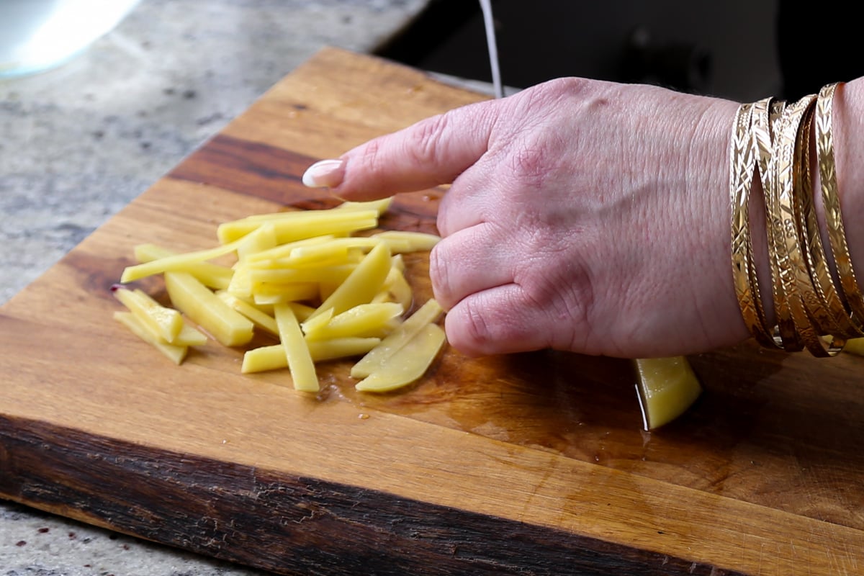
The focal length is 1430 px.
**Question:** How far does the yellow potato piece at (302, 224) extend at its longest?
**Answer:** about 57 mm

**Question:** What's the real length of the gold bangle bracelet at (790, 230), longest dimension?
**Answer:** about 68 mm

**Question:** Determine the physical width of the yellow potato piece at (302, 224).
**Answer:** about 10 mm

